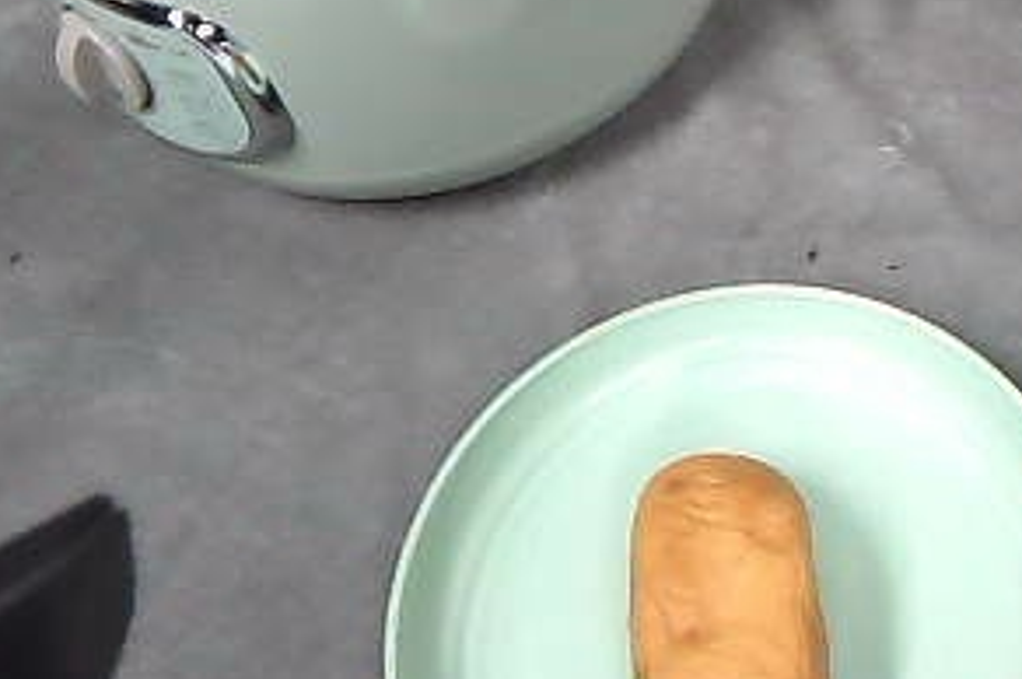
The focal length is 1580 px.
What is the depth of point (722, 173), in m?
0.563
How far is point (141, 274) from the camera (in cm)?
57.9
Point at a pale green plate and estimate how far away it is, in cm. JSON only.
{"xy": [957, 554], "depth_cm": 45.3}
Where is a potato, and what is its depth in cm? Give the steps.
Position in the image: (726, 607)
Edge pixels: (632, 632), (820, 611)
Span in the image = √((820 − 632)² + (632 − 611)²) = 189 px
Real span ≈ 4.9 cm
Depth = focal length × real span ÷ span in the image = 1580 × 4.9 ÷ 189 = 41.0 cm
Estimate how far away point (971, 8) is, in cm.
59.1
